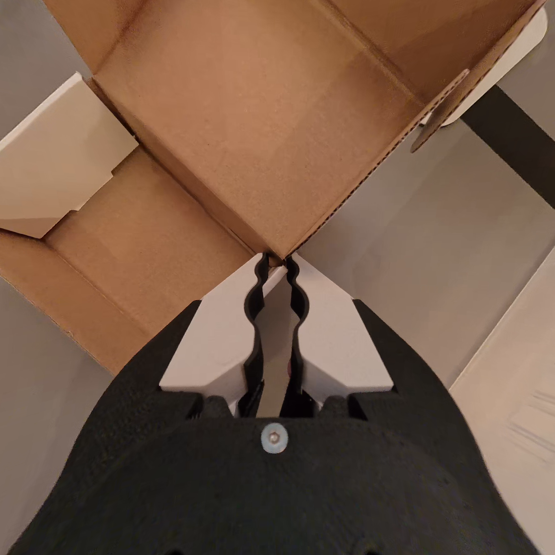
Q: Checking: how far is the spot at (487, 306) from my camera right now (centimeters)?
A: About 19.2 centimeters.
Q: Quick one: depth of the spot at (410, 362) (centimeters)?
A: About 7.1 centimeters.
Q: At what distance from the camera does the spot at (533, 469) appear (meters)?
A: About 0.113 meters.
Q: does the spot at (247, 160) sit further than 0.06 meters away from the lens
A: Yes.
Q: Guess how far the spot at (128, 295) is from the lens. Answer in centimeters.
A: About 17.2 centimeters.
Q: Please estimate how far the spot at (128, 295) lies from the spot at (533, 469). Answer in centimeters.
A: About 25.4 centimeters.
